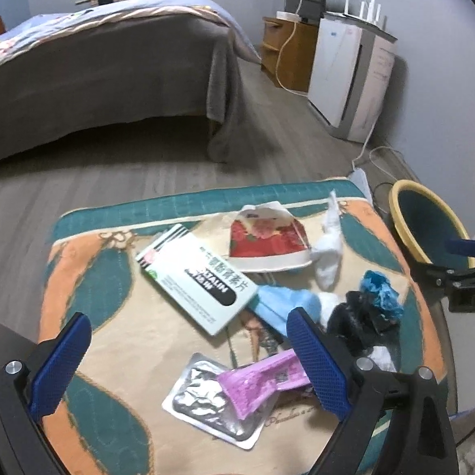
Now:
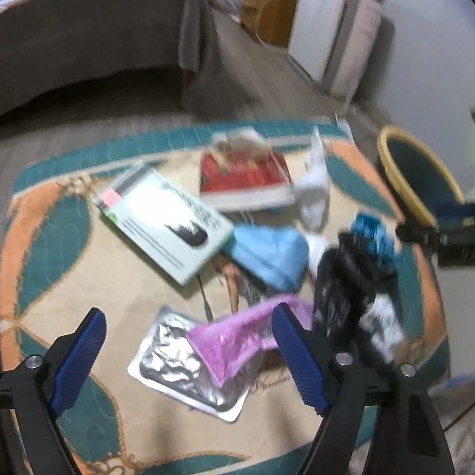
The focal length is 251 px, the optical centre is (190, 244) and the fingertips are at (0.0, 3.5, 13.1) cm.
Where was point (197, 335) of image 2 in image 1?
[226, 378]
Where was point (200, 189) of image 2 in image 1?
[230, 253]
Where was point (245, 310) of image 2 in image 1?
[265, 358]
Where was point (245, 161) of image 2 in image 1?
[270, 229]
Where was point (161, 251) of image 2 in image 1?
[195, 306]
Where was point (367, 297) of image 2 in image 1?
[366, 350]
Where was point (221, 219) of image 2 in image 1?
[248, 281]
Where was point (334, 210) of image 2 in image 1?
[346, 269]
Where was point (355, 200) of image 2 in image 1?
[365, 258]
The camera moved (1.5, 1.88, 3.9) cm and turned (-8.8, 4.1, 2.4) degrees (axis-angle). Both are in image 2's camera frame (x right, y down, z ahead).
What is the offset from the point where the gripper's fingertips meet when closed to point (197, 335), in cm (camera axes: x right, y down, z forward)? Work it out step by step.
Same point in image 1: (226, 378)
Lens distortion: too large to triangulate
Estimated depth ≈ 15.5 cm
Right of the camera ≈ 0.5 cm
Down from the camera ≈ 5.9 cm
From the fingertips = (right, down, depth) − fingertips = (0.5, 5.9, 15.5) − (0.0, 3.5, 13.1) = (0.5, 2.4, 2.4) cm
Between the fingers? no
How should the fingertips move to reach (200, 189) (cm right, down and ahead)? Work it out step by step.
Same point in image 1: (230, 253)
Lens distortion: small
Corrected for the turn = (230, 253) rotated by (8.8, -4.1, -2.4) degrees = (211, 213)
Shift in y = 213 − 189 = 24 px
Pixels from centre = 213 − 244 = -31 px
Depth = (focal length × move down − pixels from centre × move ahead) ÷ shift = (251 × 1.88 − (-31) × 3.9) ÷ 24 = (471.88 − (-120.9)) ÷ 24 = 592.78 ÷ 24 = 24.7 cm
Right of the camera = (x − centre x) × depth ÷ focal length = (200 − 190) × 24.7 ÷ 251 = 1.0 cm
Down from the camera = (y − centre y) × depth ÷ focal length = (189 − 244) × 24.7 ÷ 251 = -5.4 cm
From the fingertips = (right, down, depth) − fingertips = (1.0, -5.4, 24.7) − (0.0, 3.5, 13.1) = (1.0, -8.9, 11.6) cm
Between the fingers? no
